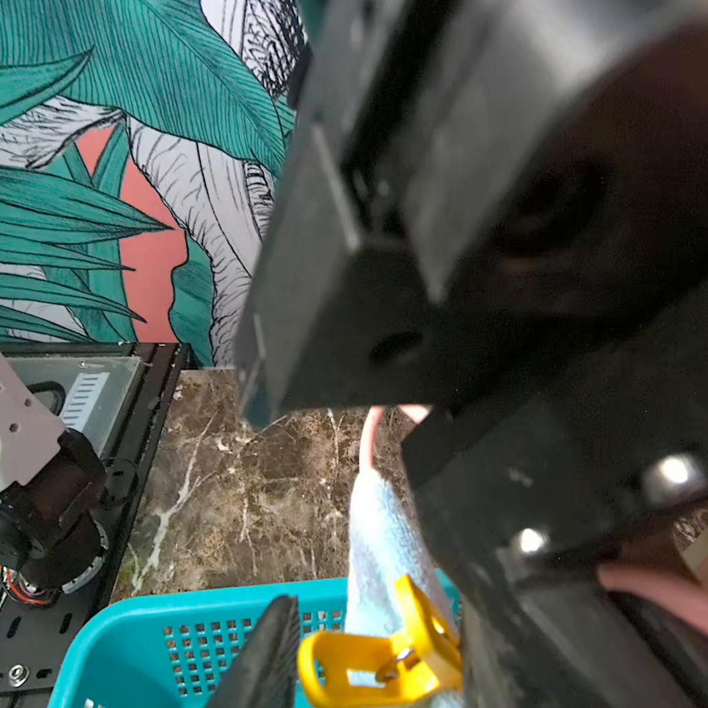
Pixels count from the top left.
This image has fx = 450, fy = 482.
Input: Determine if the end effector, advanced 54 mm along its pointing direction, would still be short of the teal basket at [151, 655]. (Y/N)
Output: Y.
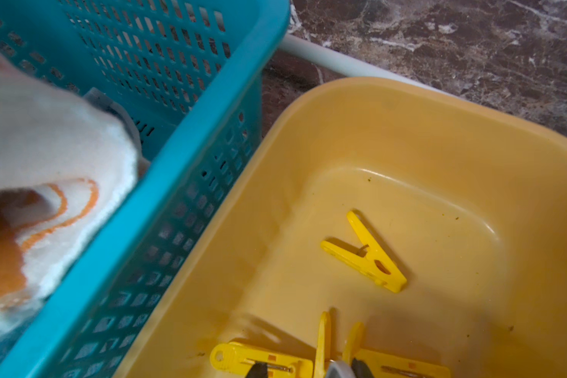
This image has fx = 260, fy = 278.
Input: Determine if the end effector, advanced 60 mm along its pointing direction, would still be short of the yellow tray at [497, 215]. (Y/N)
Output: Y.
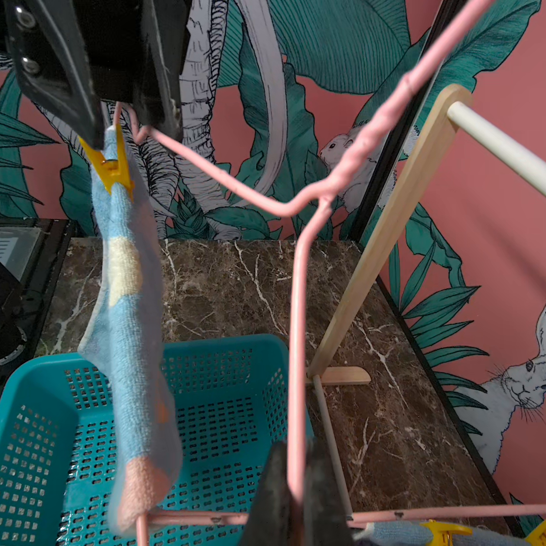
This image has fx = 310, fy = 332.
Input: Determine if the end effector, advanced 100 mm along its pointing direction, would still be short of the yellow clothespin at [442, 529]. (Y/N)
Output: N.
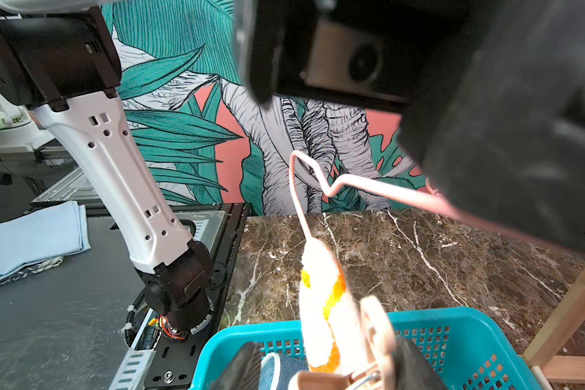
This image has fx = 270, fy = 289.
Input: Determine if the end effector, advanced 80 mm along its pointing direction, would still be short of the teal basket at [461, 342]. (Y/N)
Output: Y.
